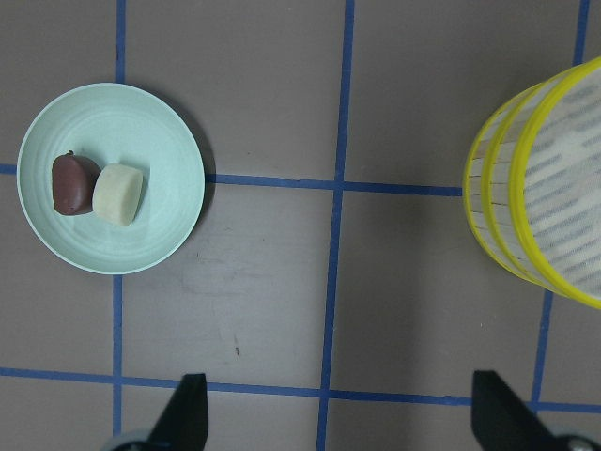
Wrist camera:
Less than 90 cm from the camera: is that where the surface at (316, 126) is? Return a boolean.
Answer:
True
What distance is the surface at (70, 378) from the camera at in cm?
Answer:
Approx. 50.6 cm.
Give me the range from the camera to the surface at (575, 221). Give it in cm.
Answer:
Approx. 38.6 cm.
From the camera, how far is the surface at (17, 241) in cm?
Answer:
Approx. 49.0 cm.
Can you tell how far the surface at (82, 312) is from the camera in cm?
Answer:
Approx. 49.7 cm.
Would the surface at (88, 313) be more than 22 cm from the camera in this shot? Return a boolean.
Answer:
True
